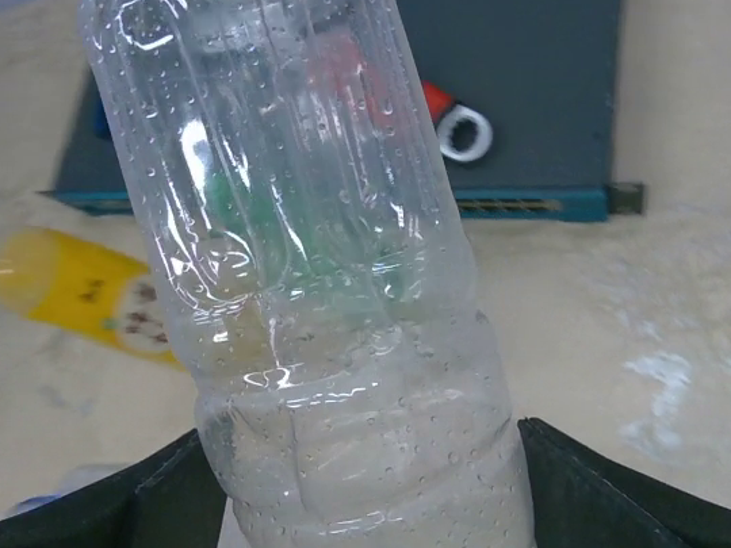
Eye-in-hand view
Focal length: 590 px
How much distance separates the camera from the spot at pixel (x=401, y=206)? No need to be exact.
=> It's roughly 10 cm from the lens.
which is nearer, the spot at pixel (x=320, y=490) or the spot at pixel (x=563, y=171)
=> The nearer one is the spot at pixel (x=320, y=490).
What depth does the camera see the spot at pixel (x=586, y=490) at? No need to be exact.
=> About 10 cm.
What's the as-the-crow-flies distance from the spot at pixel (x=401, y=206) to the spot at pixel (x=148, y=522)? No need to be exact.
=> Approximately 6 cm.
